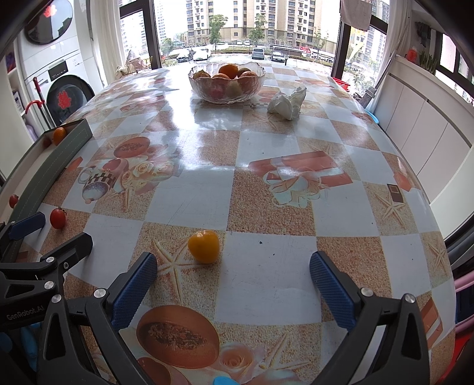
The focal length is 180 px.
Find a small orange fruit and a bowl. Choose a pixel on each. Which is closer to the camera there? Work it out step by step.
Small orange fruit: pixel (203, 243), depth ~ 10.3 cm
Bowl: pixel (214, 90), depth ~ 21.7 cm
Compare the depths: 10.3 < 21.7
Closer: small orange fruit
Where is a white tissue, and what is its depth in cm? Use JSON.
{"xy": [285, 104], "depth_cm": 19.6}
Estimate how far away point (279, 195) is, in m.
0.144
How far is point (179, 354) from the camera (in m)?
0.076
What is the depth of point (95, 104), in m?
0.340
